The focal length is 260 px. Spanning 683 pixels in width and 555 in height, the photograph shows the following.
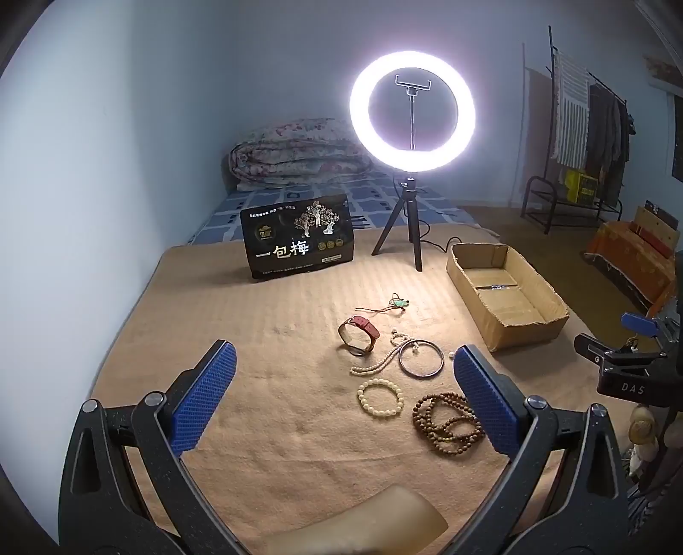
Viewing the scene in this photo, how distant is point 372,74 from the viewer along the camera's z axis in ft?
1.298

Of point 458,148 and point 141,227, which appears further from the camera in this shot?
point 141,227

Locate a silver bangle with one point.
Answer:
(421,357)

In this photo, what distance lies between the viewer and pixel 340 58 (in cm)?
127.4

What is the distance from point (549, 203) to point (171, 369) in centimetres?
294.4

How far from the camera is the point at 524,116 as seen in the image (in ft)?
5.097

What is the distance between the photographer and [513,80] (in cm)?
137.5

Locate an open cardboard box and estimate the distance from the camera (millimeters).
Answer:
[529,331], 328 millimeters

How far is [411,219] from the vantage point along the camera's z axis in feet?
1.874

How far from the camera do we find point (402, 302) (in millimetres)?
480

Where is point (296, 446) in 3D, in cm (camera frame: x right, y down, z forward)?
(-5.5, 21.1, 26.1)

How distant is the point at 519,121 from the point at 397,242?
2.005 metres

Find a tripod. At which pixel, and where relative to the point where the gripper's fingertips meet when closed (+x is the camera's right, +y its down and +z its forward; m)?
(412, 111), offset (0.142, -0.353, 0.317)

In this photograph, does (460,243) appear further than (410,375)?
Yes

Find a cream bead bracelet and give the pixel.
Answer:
(380,398)

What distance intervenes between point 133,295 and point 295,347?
43.0 cm

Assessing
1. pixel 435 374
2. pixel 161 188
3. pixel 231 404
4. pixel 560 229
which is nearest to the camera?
pixel 231 404

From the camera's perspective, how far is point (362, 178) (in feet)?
4.305

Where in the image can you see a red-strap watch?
(360, 335)

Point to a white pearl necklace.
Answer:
(390,354)

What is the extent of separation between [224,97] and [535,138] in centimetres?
242.9

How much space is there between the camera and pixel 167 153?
620mm

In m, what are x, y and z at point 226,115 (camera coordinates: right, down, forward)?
(-0.606, -0.810, 1.112)
